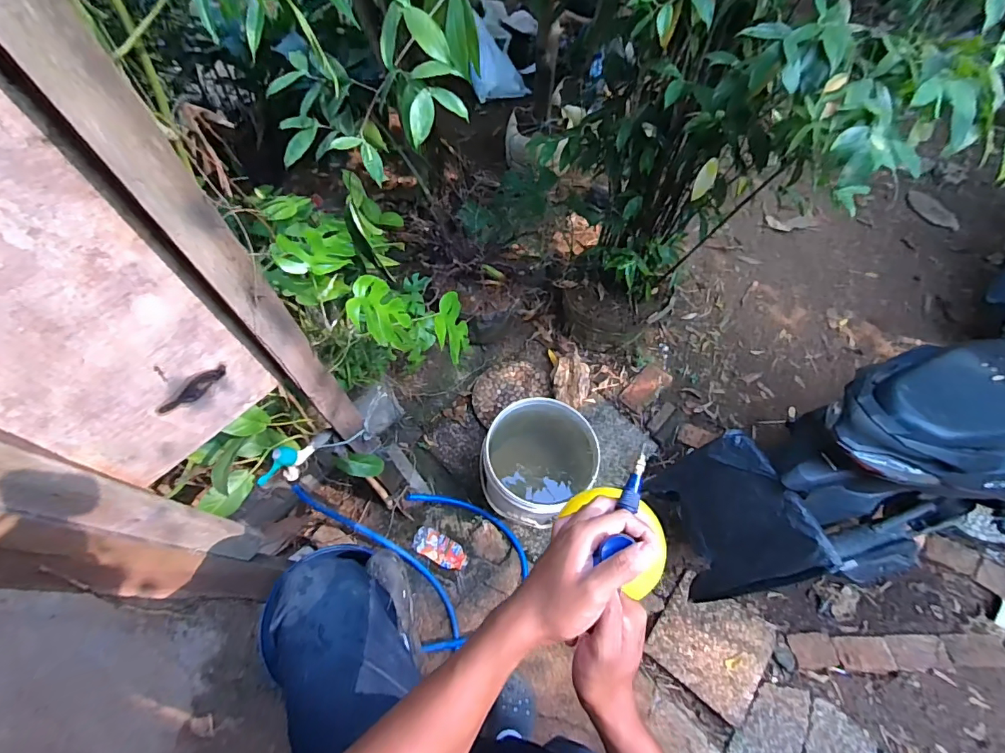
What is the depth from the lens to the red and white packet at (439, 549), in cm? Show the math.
Edge pixels: (415, 534), (466, 565)
Real size across the line of sight ~ 17.9 cm
Size in the image = sqrt((466 - 415)**2 + (565 - 534)**2) = 60 px
Focal length ~ 460 px
Depth = focal length * real size / size in the image = 460 * 17.9 / 60 = 137.2 cm
